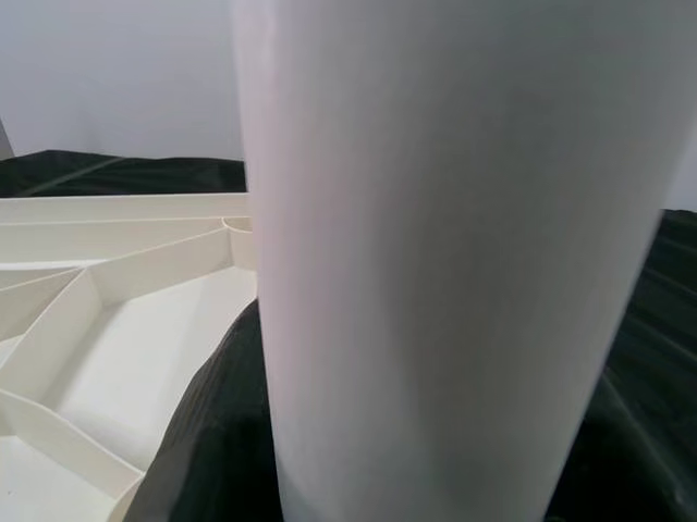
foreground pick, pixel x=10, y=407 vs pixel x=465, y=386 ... Pixel x=465, y=386
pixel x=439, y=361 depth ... 51 mm
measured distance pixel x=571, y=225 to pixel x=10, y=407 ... 276 mm
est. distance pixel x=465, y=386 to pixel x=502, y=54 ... 36 mm
